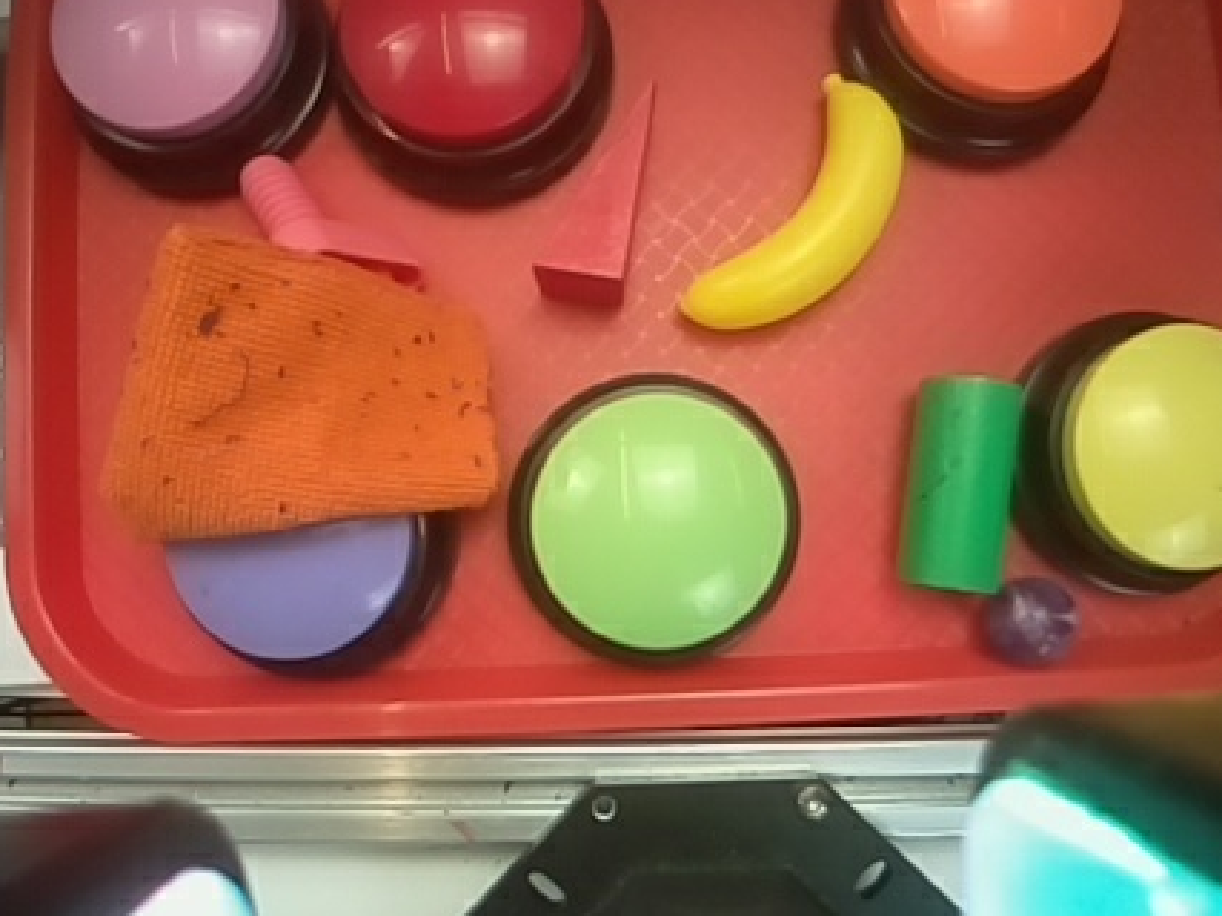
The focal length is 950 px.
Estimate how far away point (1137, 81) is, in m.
0.304
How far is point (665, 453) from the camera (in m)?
0.264
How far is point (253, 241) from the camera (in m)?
0.224
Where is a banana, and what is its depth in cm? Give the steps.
Pixel: (814, 253)
Endpoints: (740, 327), (886, 105)
Size in pixels = sqrt((886 - 740)**2 + (327 - 105)**2) = 266 px
True size ~ 8.0 cm
Depth = focal length * true size / size in pixels = 950 * 8.0 / 266 = 28.6 cm
